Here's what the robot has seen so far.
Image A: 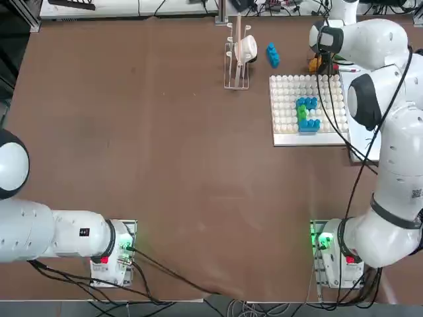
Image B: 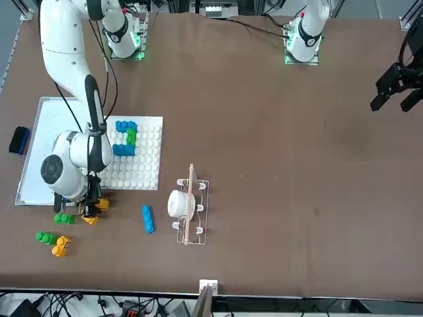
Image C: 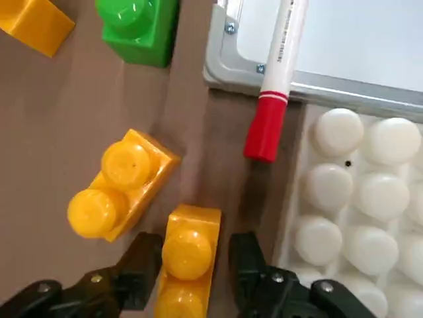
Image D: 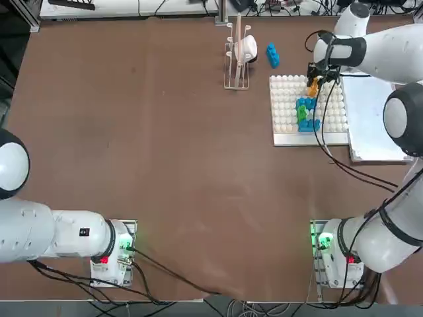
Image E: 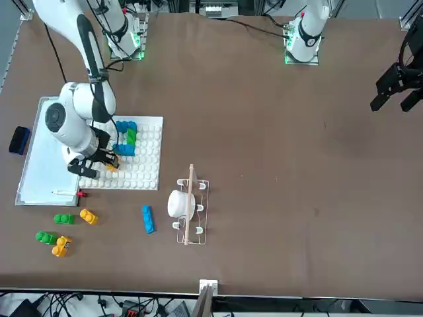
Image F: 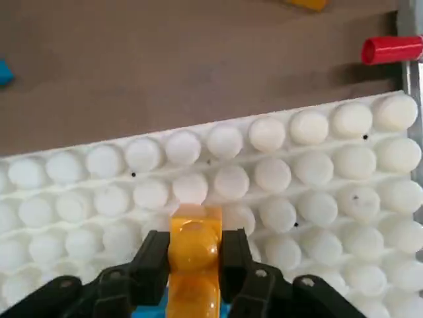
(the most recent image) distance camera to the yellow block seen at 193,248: 12.1 cm.
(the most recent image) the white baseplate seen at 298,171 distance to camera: 19.1 cm.
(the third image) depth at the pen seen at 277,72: 13.2 cm.
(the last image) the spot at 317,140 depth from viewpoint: 18.5 cm.
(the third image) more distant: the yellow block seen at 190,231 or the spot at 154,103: The spot at 154,103.
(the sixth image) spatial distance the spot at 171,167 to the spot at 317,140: 11.1 cm.
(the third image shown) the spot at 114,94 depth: 18.6 cm.
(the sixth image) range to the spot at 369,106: 19.0 cm.
